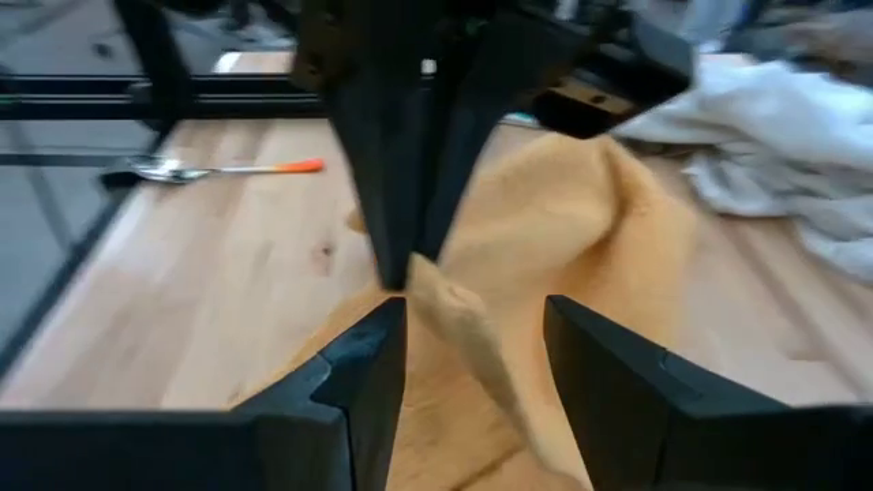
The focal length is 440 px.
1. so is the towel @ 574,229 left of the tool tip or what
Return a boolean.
false
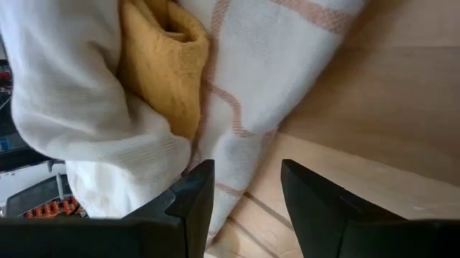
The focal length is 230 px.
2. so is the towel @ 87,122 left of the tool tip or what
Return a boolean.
true
